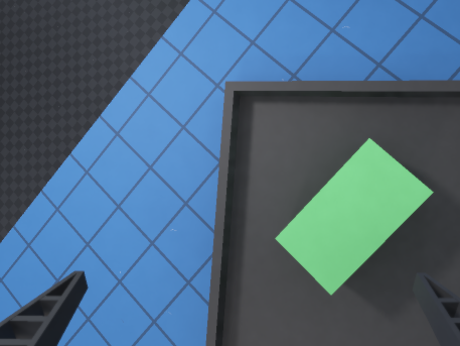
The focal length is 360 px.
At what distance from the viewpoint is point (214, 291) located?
0.211 metres

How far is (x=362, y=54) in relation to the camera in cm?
20.4

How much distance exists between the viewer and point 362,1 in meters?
0.205

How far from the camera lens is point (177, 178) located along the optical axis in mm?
239

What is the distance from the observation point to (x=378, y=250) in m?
0.194

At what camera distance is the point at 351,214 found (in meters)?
0.166

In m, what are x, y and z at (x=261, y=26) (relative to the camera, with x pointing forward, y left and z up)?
(0.225, -0.020, 0.094)

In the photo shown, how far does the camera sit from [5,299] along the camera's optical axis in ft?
0.917

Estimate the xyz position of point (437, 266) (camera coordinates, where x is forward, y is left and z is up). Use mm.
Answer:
(184, -111, -50)

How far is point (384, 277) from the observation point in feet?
0.633

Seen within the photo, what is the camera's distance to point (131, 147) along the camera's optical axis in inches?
9.90
